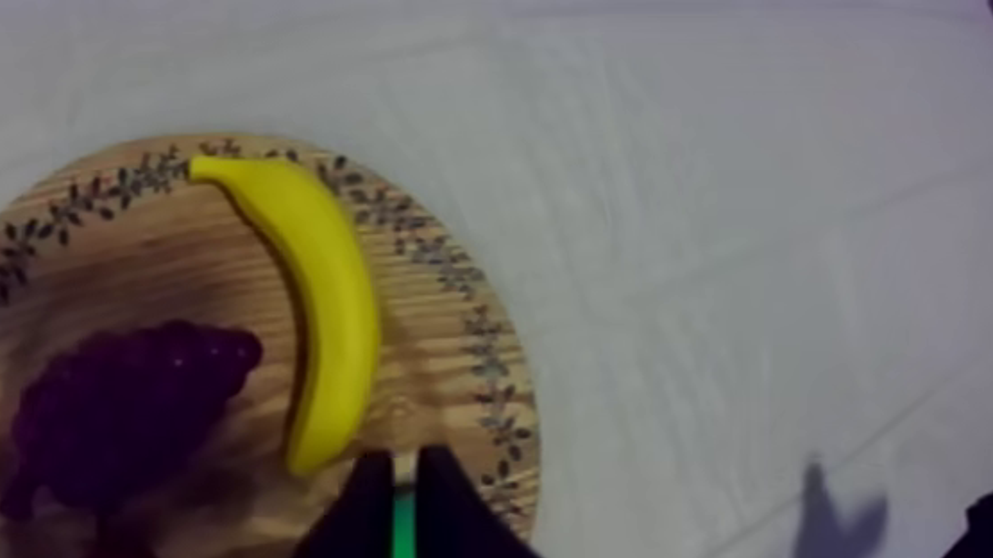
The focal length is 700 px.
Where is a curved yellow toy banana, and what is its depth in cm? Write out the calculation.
Location: (280, 195)
Edges: (258, 160), (351, 437)
Apparent size = √((351 - 258)² + (437 - 160)²) = 292 px
Actual size ≈ 13.9 cm
Distance = focal length × actual size / apparent size = 700 × 13.9 / 292 = 33.3 cm
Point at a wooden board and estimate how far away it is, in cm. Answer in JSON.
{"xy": [122, 251], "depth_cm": 31.3}
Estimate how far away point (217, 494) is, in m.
0.329
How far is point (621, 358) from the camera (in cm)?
38.9
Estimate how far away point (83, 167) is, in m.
0.309
